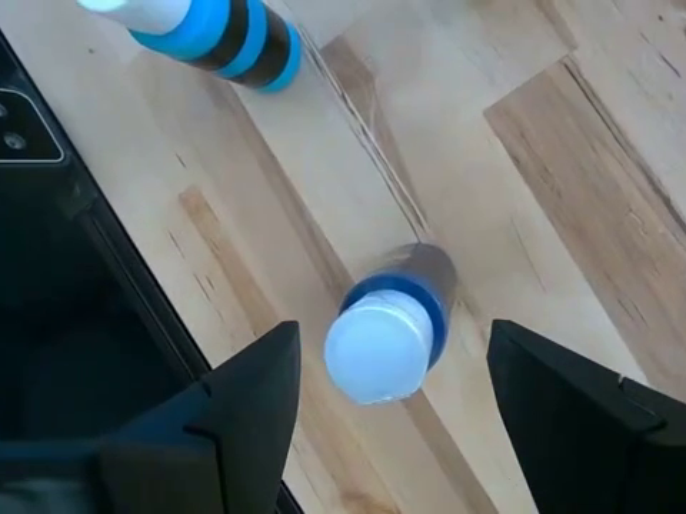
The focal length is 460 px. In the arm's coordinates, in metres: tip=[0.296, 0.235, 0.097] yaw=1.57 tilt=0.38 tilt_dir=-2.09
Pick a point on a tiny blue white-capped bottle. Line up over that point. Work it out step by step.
Tiny blue white-capped bottle: pixel (389, 340)
Spot straight below the gripper: (406, 328)
Offset right in the image ≈ -0.004 m
Offset up in the image ≈ -0.003 m
Image right, in the arm's axes = (cos(yaw), sin(yaw)) = (cos(1.57), sin(1.57)) = (0.001, 1.000)
Image up, in the arm's axes = (-sin(yaw), cos(yaw)) = (-1.000, 0.001)
Move = offset right * image right + offset up * image up = -0.004 * (0.001, 1.000) + (-0.003) * (-1.000, 0.001) = (0.003, -0.004) m
Goal = tip + move = (0.296, 0.235) + (0.003, -0.004) = (0.299, 0.231) m
Distance to move = sqrt(0.003^2 + (-0.004)^2) = 0.005 m
Lined up already (within 0.02 m)? 0.005 < 0.02, so yes
